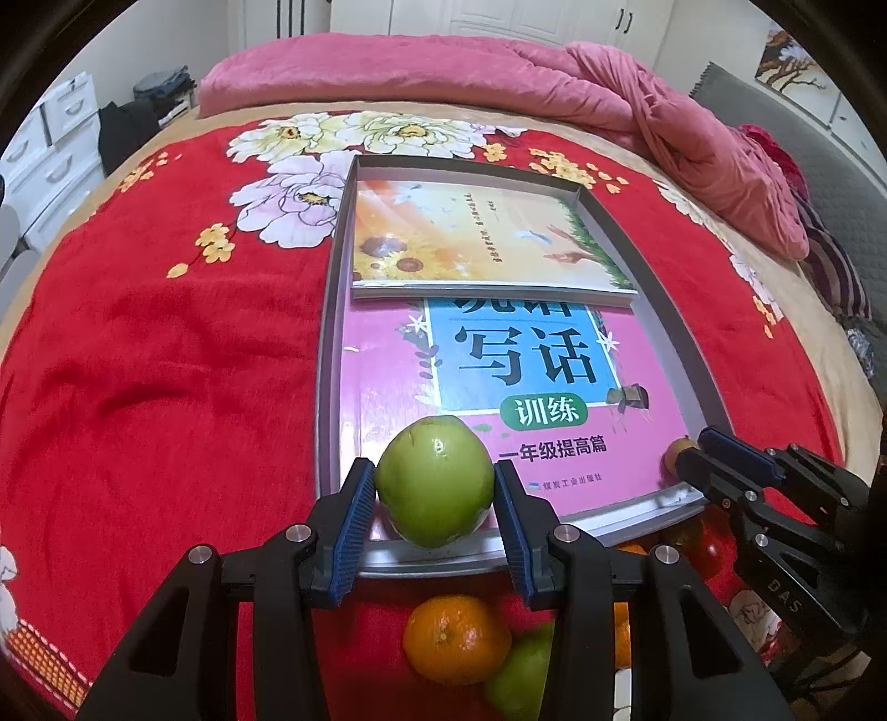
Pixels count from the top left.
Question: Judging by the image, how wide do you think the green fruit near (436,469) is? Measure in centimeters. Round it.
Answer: I'd estimate 4 centimeters.

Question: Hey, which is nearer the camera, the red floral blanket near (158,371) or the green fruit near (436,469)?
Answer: The green fruit, I think.

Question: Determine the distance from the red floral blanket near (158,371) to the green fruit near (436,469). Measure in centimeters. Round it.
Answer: Straight line: 18 centimeters.

